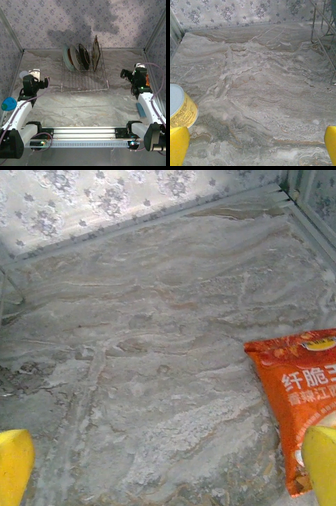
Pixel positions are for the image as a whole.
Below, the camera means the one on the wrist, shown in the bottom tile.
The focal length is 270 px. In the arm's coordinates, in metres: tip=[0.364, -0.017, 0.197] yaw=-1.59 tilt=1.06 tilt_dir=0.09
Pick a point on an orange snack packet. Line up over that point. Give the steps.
Orange snack packet: at (322, 387)
Where the gripper would land: (209, 493)
Offset right in the picture ≈ 0.105 m
Offset up in the picture ≈ 0.069 m
Picture right, in the arm's axes = (cos(yaw), sin(yaw)) = (cos(-1.59), sin(-1.59)) = (-0.019, -1.000)
Picture up, in the arm's axes = (-sin(yaw), cos(yaw)) = (1.000, -0.019)
Move = offset right × picture right + offset up × picture up = 0.105 × (-0.019, -1.000) + 0.069 × (1.000, -0.019) = (0.067, -0.106) m
Target = tip + move = (0.364, -0.017) + (0.067, -0.106) = (0.431, -0.123) m
Length of the move = √(0.067² + (-0.106)²) = 0.125 m
Lined up to begin with (within 0.02 m)? 0.125 ≥ 0.02, so no
